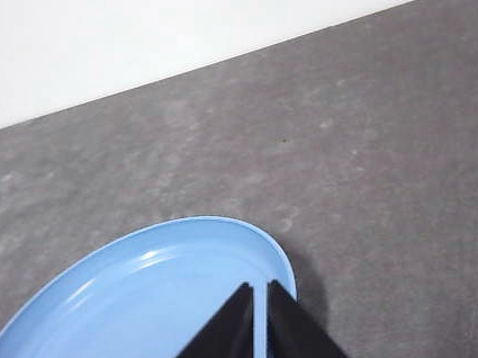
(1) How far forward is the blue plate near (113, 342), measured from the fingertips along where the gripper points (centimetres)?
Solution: The blue plate near (113, 342) is 15.1 centimetres ahead.
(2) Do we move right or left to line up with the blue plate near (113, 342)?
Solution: I'd say left.
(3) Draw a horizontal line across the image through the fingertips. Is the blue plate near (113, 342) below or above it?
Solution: The blue plate near (113, 342) appears below the fingertips in the image.
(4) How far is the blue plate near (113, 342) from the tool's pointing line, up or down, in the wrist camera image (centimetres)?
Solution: Approximately 13.6 centimetres down.
